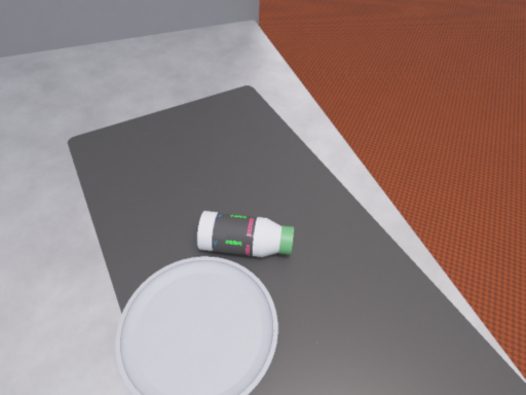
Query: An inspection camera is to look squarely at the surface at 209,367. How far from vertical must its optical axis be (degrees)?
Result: 0
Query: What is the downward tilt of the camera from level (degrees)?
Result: 50
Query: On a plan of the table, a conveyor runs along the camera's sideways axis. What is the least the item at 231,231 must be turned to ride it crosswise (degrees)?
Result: 84
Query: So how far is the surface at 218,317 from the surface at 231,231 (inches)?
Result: 3
